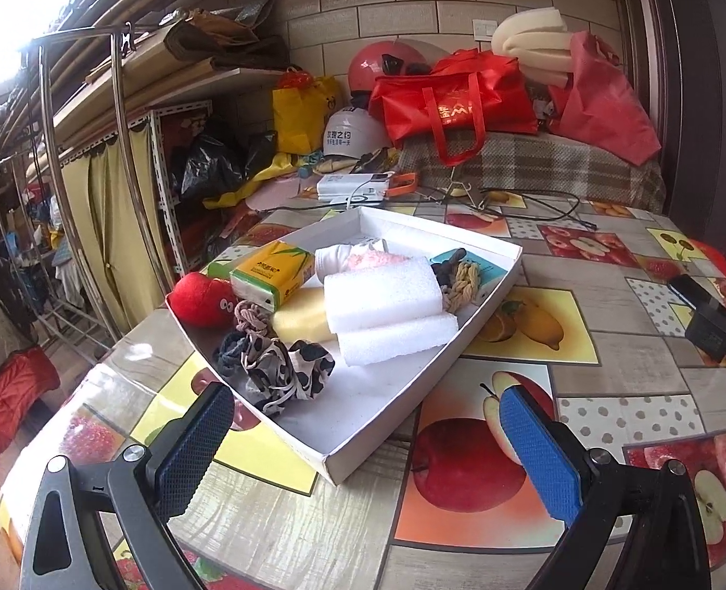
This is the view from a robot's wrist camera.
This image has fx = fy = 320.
What is the distance between the camera and the spot at pixel (486, 517)? Tell me briefly.
Answer:
About 5.5 inches.
What's the depth to the red plush toy at (198, 301)? Tell me briefly.
Answer:
Close to 10.1 inches.
Could you check if the pink-white cloth at (366, 259) is closer to the camera than 5 inches? True or false?
Answer:
false
Measure the straight-line distance from the red plush toy at (198, 301) to the yellow sponge at (301, 316). Tell me briefly.
Answer:
Approximately 3.8 inches.
Tell me the distance between the camera and the yellow sponge at (301, 316). Tell me briefly.
Answer:
About 10.4 inches.
How far away from the viewer does the spotted scrunchie at (288, 371) sit? Tell me briefly.
Answer:
About 8.0 inches from the camera.
Could you estimate how far the yellow tissue pack at (272, 272) is from the camera? Tell me briefly.
Answer:
Looks like 10.9 inches.
